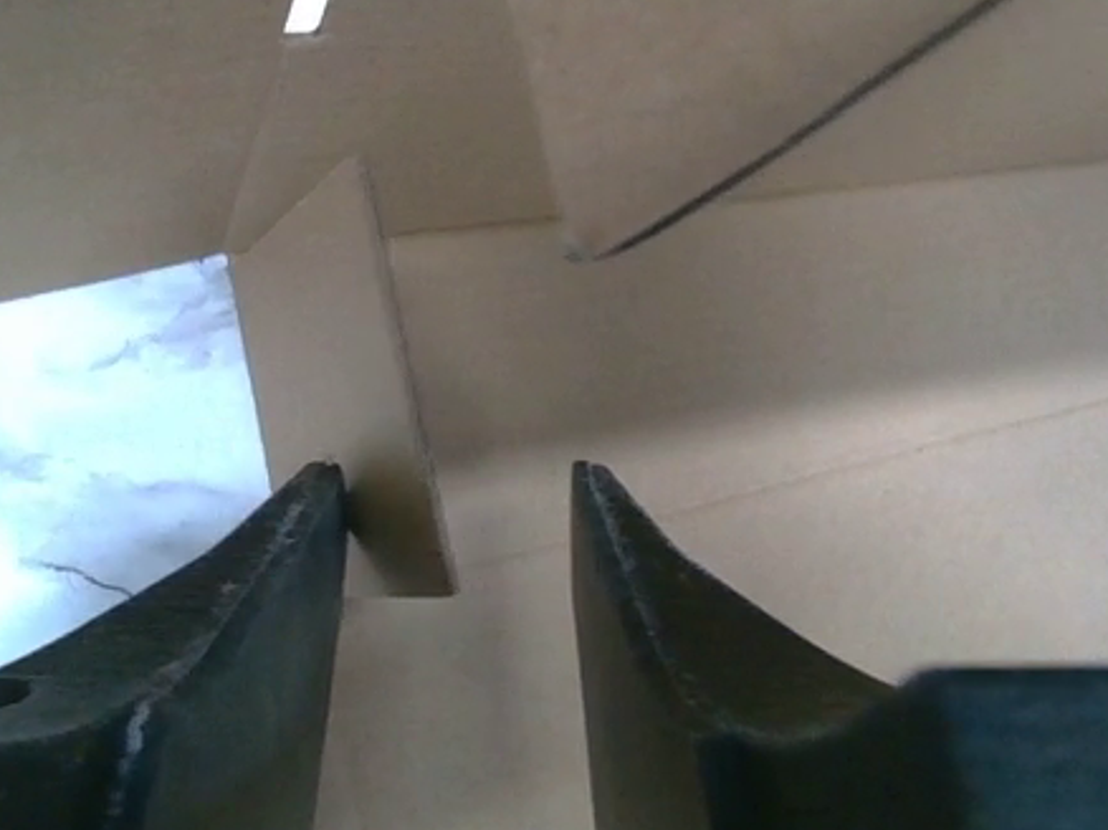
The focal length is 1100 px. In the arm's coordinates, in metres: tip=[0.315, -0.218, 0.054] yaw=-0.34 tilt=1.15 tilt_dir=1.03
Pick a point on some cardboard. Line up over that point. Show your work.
Cardboard: pixel (314, 284)
Going straight down, the gripper lands at: (363, 512)
Offset right in the picture ≈ -0.018 m
Offset up in the picture ≈ 0.029 m
Picture right, in the arm's axes = (cos(yaw), sin(yaw)) = (cos(-0.34), sin(-0.34)) = (0.943, -0.333)
Picture up, in the arm's axes = (-sin(yaw), cos(yaw)) = (0.333, 0.943)
Move = offset right × picture right + offset up × picture up = -0.018 × (0.943, -0.333) + 0.029 × (0.333, 0.943) = (-0.007, 0.033) m
Target = tip + move = (0.315, -0.218) + (-0.007, 0.033) = (0.308, -0.185) m
Length of the move = √((-0.007)² + 0.033²) = 0.034 m
Lined up before the move (within 0.02 m)? 0.034 ≥ 0.02, so no
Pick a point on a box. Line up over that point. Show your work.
Box: pixel (858, 322)
Going straight down, the gripper lands at: (363, 512)
Offset right in the picture ≈ 0.110 m
Offset up in the picture ≈ 0.044 m
Picture right, in the arm's axes = (cos(yaw), sin(yaw)) = (cos(-0.34), sin(-0.34)) = (0.943, -0.333)
Picture up, in the arm's axes = (-sin(yaw), cos(yaw)) = (0.333, 0.943)
Move = offset right × picture right + offset up × picture up = 0.110 × (0.943, -0.333) + 0.044 × (0.333, 0.943) = (0.118, 0.005) m
Target = tip + move = (0.315, -0.218) + (0.118, 0.005) = (0.433, -0.213) m
Length of the move = √(0.118² + 0.005²) = 0.118 m
Lined up before the move (within 0.02 m)? 0.118 ≥ 0.02, so no
